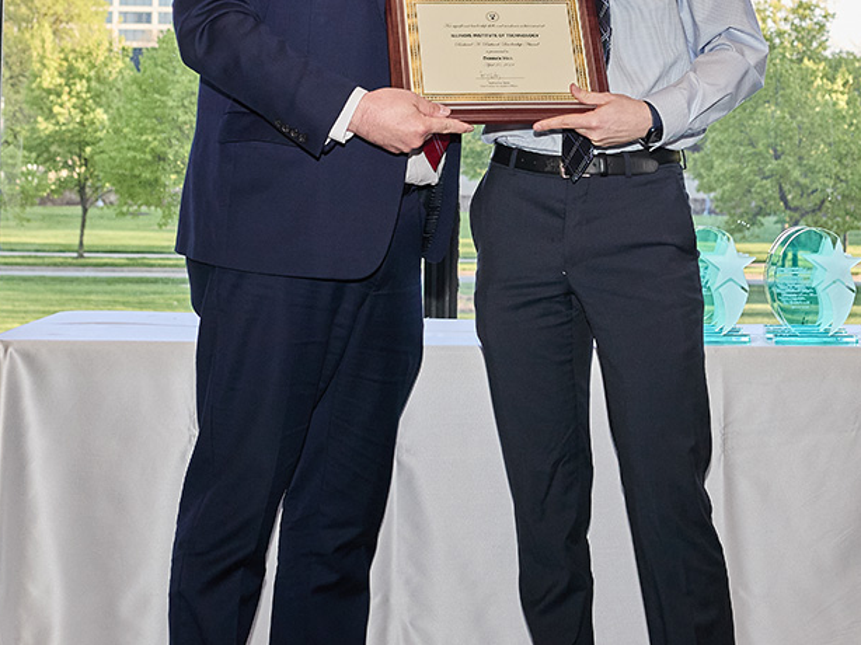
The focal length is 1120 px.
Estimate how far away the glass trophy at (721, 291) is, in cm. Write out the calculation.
Endpoints: (719, 228), (730, 343)
Real size ≈ 25.6 cm
Size in pixels = sqrt((730 - 719)^2 + (343 - 228)^2) = 116 px
Distance from the camera = focal length * real size / size in pixels = 1120 * 25.6 / 116 = 247.2 cm
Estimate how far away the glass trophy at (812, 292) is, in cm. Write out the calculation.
Endpoints: (812, 227), (812, 344)
Real size ≈ 26.3 cm
Size in pixels = 344 - 227 = 117 px
Distance from the camera = focal length * real size / size in pixels = 1120 * 26.3 / 117 = 251.8 cm
